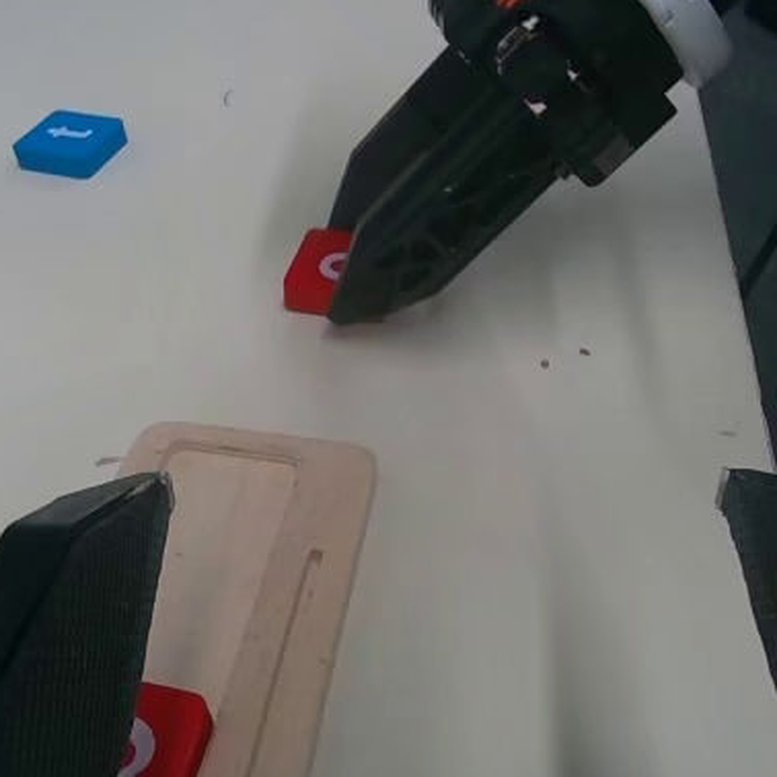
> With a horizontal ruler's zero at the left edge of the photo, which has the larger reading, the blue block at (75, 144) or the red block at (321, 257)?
the red block
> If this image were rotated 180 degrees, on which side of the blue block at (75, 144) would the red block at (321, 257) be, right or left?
left
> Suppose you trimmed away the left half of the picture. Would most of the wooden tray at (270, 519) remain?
no
